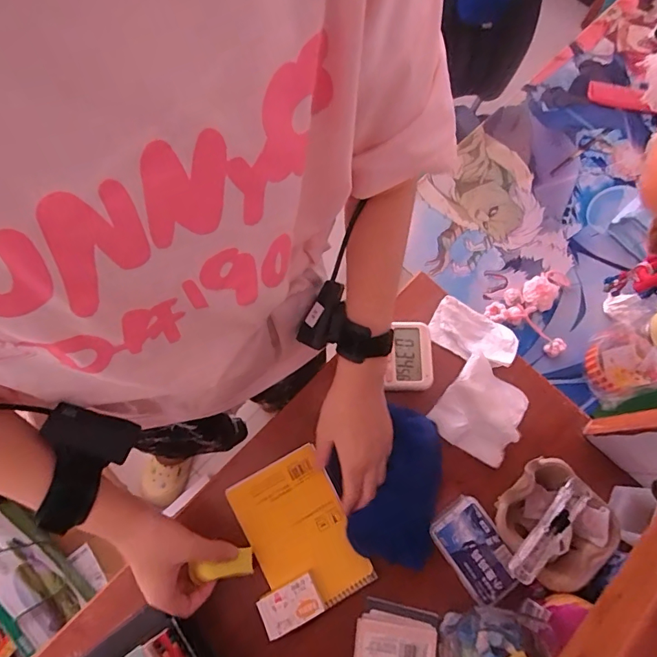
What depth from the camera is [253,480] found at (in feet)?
1.58

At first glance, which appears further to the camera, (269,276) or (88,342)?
(269,276)

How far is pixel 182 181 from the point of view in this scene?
203 millimetres

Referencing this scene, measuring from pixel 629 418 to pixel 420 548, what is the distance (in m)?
0.26

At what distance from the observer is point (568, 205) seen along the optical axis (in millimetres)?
693

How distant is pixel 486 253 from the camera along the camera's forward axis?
0.66 metres

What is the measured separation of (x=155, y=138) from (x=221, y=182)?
3.8cm

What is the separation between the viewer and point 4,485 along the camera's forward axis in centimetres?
34.8

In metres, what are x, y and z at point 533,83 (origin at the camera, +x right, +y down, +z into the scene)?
(0.372, -0.444, 0.790)

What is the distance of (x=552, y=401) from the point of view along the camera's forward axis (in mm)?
518

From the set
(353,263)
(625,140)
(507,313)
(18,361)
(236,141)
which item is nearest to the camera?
(236,141)

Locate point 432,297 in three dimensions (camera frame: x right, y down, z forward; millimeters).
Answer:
(134, -39, 560)

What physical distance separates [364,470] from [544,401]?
0.24 metres

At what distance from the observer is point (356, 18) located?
0.20 metres

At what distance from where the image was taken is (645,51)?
801 millimetres

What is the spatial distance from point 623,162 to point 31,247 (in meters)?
0.84

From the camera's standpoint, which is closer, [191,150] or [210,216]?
[191,150]

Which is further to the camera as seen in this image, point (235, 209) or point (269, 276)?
point (269, 276)

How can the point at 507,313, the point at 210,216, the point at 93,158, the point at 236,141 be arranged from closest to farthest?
the point at 93,158, the point at 236,141, the point at 210,216, the point at 507,313

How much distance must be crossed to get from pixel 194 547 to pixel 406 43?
432 millimetres

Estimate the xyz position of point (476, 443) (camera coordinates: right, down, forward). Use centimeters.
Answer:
(16.7, 12.9, 49.3)

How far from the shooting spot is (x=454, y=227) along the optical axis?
669 millimetres

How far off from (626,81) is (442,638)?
91.5 cm
